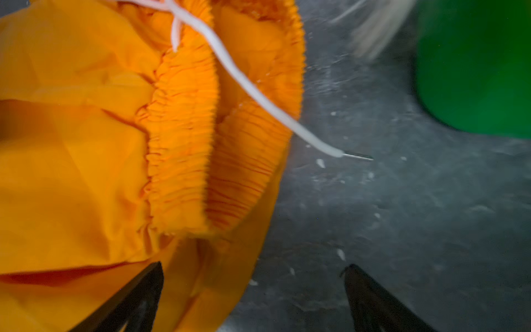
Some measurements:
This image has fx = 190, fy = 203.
Operator: would 16 centimetres of forward travel leave the gripper short of the white drawstring at (183, 16)
True or false?
Robot: False.
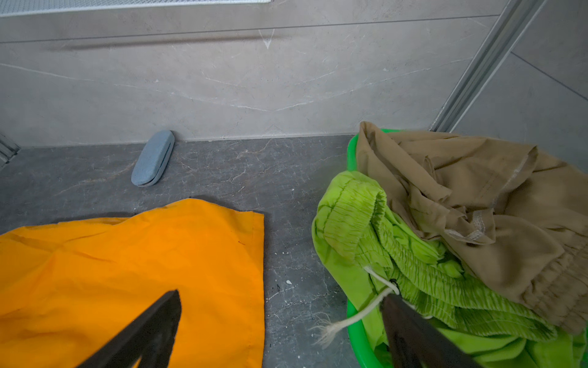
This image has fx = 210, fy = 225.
Operator: would 14 centimetres of forward travel leave the gripper short of the orange cloth at (86, 272)
True or false?
Robot: True.
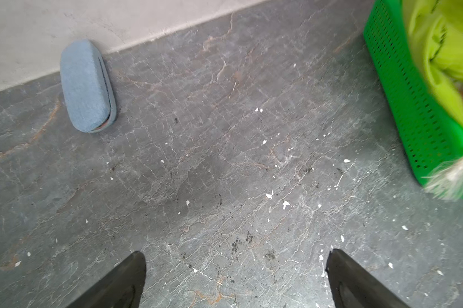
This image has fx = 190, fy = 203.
Operator: would 6 centimetres of forward travel leave the gripper short of the green perforated plastic basket at (436, 141)
True or false?
Robot: True.
